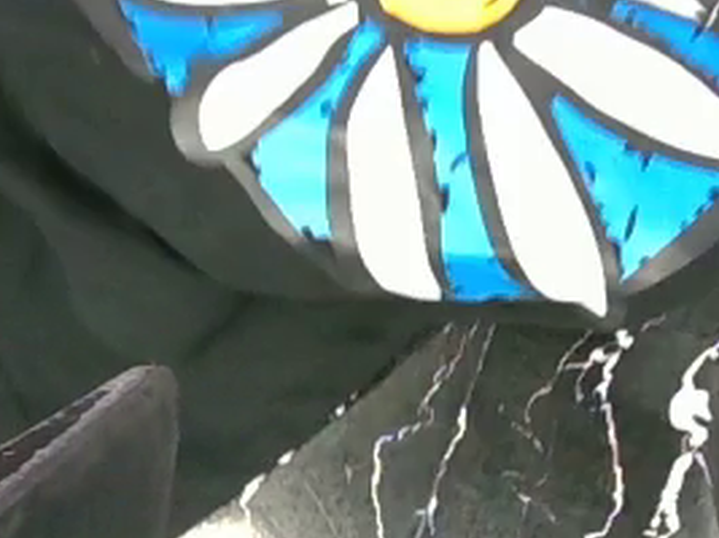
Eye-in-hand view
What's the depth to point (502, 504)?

I'd say 0.363 metres.

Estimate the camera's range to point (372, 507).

0.373 metres.

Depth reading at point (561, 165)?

I'd estimate 0.293 metres.

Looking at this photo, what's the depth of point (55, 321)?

0.409 metres, roughly.

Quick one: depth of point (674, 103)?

The camera is 0.298 metres from point (674, 103).

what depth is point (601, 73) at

0.297 metres from the camera.

